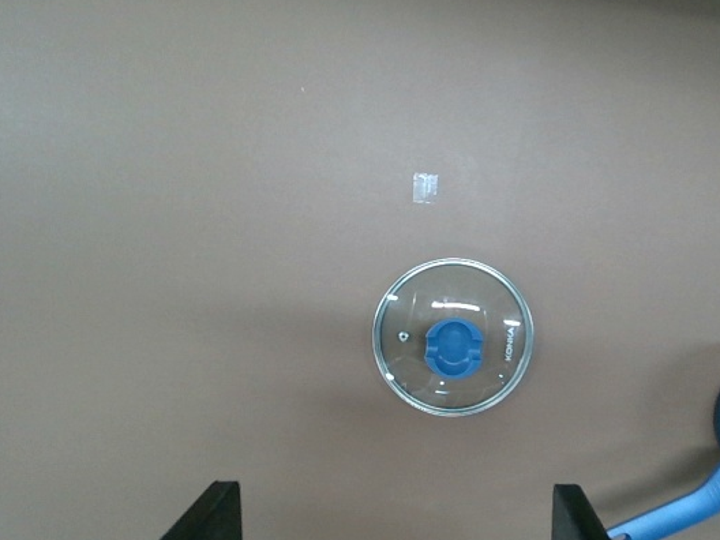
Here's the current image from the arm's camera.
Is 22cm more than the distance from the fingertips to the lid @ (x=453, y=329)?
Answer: Nope
